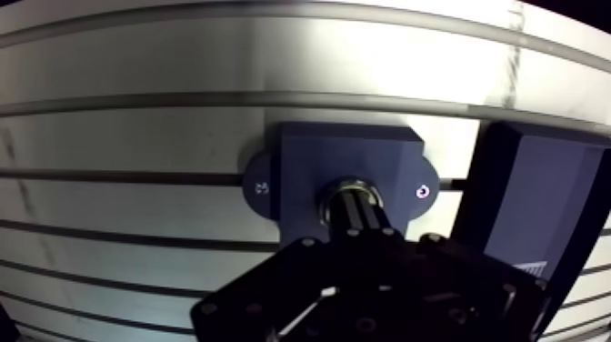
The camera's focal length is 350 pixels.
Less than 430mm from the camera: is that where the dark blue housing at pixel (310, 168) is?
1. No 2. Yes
2. Yes

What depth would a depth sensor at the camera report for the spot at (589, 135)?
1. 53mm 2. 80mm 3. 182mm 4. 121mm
3. 182mm

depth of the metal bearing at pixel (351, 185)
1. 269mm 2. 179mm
2. 179mm

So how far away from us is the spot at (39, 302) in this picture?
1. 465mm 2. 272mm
2. 272mm

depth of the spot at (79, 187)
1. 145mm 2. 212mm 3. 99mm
2. 212mm

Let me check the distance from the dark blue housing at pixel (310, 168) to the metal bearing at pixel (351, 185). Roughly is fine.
23mm

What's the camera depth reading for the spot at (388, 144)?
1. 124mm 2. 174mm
2. 174mm

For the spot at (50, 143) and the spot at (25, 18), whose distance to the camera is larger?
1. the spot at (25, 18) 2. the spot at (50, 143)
2. the spot at (50, 143)

